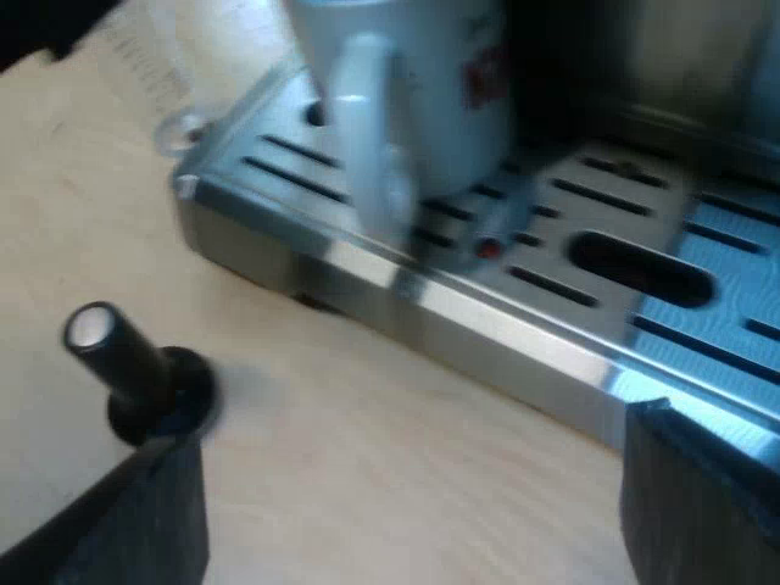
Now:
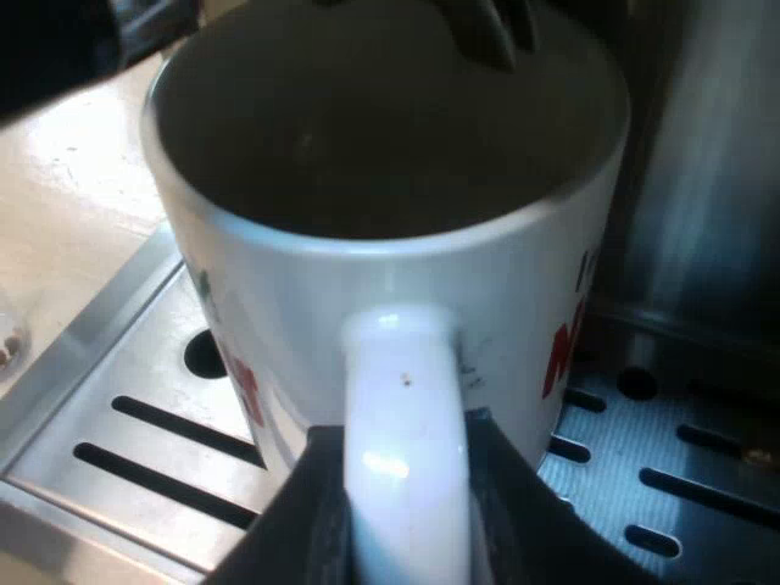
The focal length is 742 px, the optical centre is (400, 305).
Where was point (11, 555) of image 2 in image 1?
[211, 209]
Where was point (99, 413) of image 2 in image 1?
[254, 142]
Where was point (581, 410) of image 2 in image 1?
[525, 147]
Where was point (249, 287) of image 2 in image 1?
[313, 37]
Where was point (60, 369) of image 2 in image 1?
[236, 122]
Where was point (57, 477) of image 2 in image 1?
[234, 172]
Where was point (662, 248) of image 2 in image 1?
[582, 45]
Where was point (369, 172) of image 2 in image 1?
out of view
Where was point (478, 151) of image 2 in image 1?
out of view
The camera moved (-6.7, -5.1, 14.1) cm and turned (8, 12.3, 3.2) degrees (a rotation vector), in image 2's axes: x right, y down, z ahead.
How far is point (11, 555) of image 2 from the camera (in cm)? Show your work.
In image 1: (211, 209)
Lens distortion: small
Without the rotation = (211, 209) rotated by (-8, -12.3, -3.2) degrees = (28, 326)
Disparity in y = 326 − 555 = -229 px
Pixels from centre = 326 − 305 = 21 px
Depth = (focal length × move down − pixels from centre × move ahead) / disparity = (742 × (-5.1) − 21 × 14.1) / (-229) = (-3784.2 − 296.1) / (-229) = -4080.3 / (-229) = 17.8 cm
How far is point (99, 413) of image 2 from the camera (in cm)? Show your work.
In image 1: (254, 142)
Lens distortion: small
Without the rotation = (254, 142) rotated by (-8, -12.3, -3.2) degrees = (77, 254)
Disparity in y = 254 − 413 = -159 px
Pixels from centre = 254 − 305 = -51 px
Depth = (focal length × move down − pixels from centre × move ahead) / disparity = (742 × (-5.1) − (-51) × 14.1) / (-159) = (-3784.2 − (-719.1)) / (-159) = -3065.1 / (-159) = 19.3 cm
